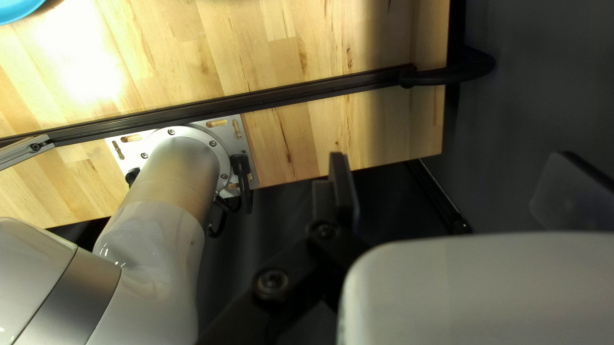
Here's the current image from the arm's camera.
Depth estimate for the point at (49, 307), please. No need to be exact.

0.21 metres.

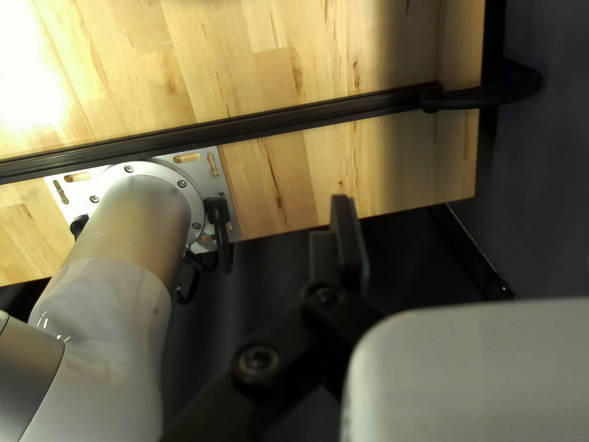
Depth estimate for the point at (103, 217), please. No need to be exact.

0.39 metres.

